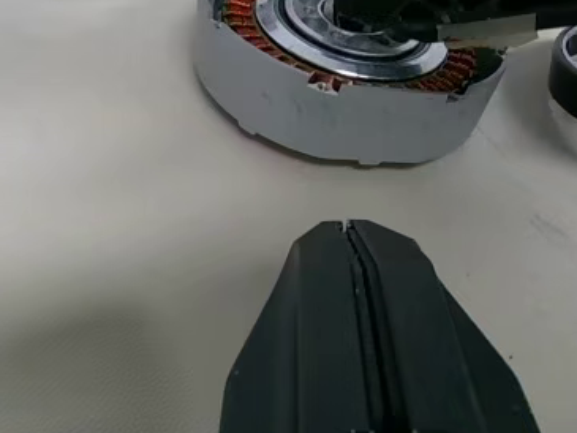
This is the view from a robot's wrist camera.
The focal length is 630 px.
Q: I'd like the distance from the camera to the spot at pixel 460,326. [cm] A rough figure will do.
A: about 7 centimeters
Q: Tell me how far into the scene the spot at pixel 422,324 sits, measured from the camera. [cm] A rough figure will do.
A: about 7 centimeters
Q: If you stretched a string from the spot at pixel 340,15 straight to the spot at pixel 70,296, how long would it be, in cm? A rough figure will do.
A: about 10 centimeters
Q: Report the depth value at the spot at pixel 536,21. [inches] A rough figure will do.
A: about 6 inches
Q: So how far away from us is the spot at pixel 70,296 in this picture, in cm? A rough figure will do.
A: about 13 centimeters
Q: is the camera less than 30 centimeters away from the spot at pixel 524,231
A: yes
